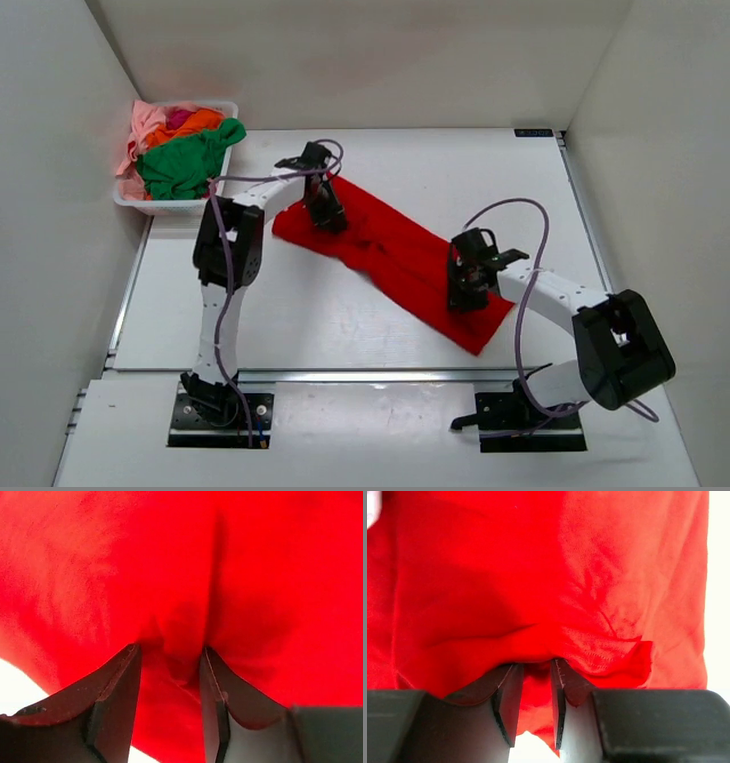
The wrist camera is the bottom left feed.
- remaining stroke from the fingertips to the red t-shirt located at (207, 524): 2.2 cm
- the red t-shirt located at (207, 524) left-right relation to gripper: right
